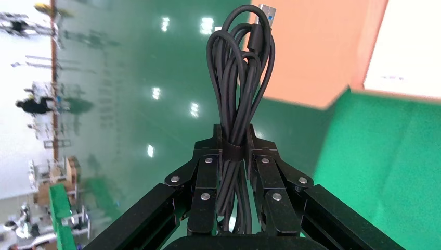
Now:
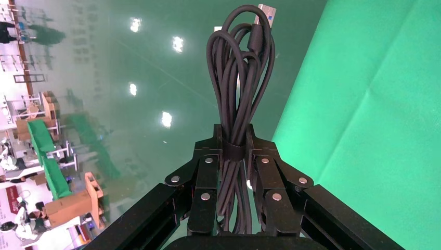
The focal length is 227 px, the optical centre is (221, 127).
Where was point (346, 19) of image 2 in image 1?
[347, 137]
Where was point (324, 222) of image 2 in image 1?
on the gripper
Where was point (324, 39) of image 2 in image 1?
[331, 151]
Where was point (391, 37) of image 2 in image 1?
[390, 157]
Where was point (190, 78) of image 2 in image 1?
hidden
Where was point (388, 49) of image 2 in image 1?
[389, 166]
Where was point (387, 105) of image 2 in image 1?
[399, 216]
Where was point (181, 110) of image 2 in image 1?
hidden
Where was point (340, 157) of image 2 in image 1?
out of view
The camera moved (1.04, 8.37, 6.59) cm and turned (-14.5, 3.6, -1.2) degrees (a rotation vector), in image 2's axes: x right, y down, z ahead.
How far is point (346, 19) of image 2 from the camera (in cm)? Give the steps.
Match in image 1: (347, 137)
Lens distortion: small
With the camera's turn undone = (347, 137) rotated by (14.5, -3.6, 1.2) degrees = (331, 82)
Shift in y = 82 - 19 = 63 px
Pixels from centre = 82 - 127 = -45 px
Depth = (focal length × move down - pixels from centre × move ahead) / shift = (227 × 8.37 - (-45) × 6.59) / 63 = (1899.99 - (-296.55)) / 63 = 2196.54 / 63 = 34.9 cm
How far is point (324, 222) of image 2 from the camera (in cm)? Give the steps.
Match in image 1: it moves with the camera, so can't triangulate
Depth ≈ 9.0 cm
